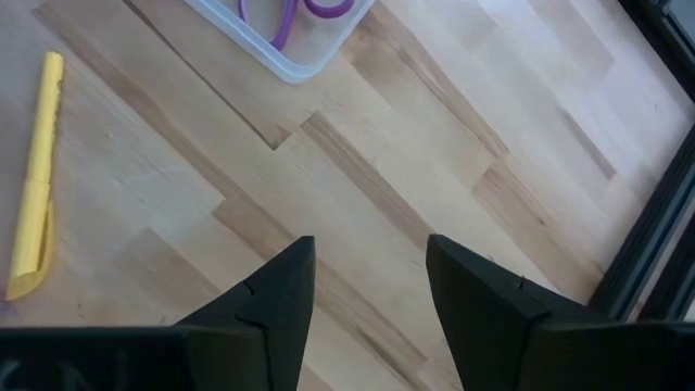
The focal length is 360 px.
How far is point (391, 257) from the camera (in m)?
0.260
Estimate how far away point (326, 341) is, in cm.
24.0
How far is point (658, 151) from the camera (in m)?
0.352
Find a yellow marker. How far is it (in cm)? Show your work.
Location: (33, 251)
Edges: (26, 293), (62, 58)
Size in the image = √((62 - 26)² + (293 - 58)²) = 238 px
Real size ≈ 13.6 cm
Depth = focal length × real size / size in the image = 360 × 13.6 / 238 = 20.6 cm
